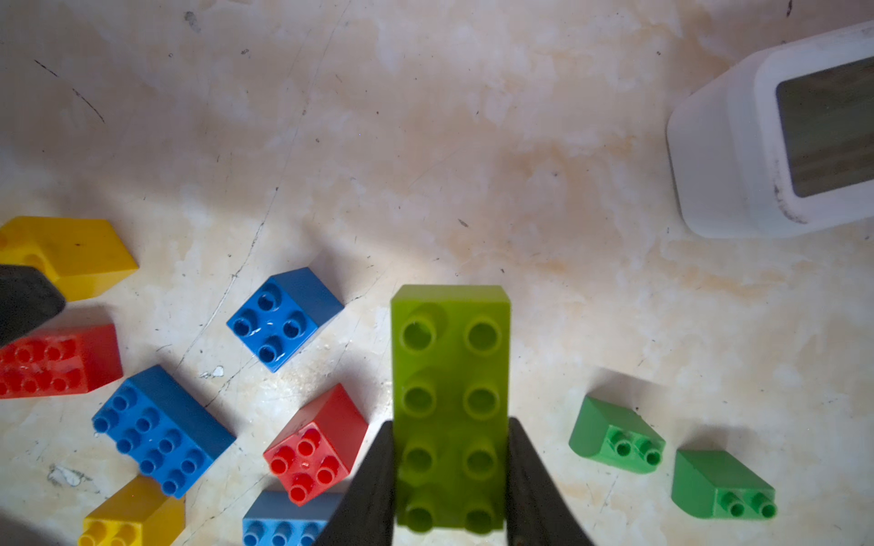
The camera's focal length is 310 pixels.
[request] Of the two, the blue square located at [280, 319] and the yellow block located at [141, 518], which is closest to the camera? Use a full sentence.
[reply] Comparing the blue square located at [280, 319] and the yellow block located at [141, 518], the smaller distance from the camera belongs to the blue square.
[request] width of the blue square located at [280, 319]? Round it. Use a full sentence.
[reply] The true width of the blue square located at [280, 319] is 3 centimeters.
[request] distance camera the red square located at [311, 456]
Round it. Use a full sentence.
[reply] From the viewpoint of this photo, the red square located at [311, 456] is 15 centimeters away.
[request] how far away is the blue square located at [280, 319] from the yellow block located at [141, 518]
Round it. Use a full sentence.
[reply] The vector from the yellow block located at [141, 518] to the blue square located at [280, 319] has a length of 14 centimeters.
